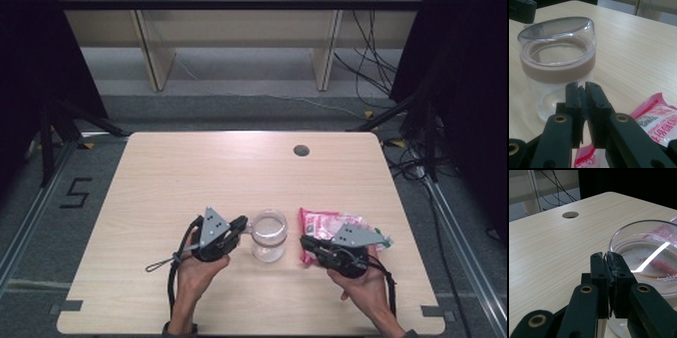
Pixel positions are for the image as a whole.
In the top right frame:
How far back from the lens is the jar near (559, 71), in m? around 0.127 meters
farther from camera: the spot at (533, 26) or the spot at (612, 94)? the spot at (612, 94)
Measured from the camera, is the spot at (568, 148) farther than the spot at (631, 20)? no
From where this photo was taken, how far away is the spot at (530, 121), in m? around 0.188 meters
what is distance of the spot at (598, 92) to the camera
(in m) around 0.092 meters
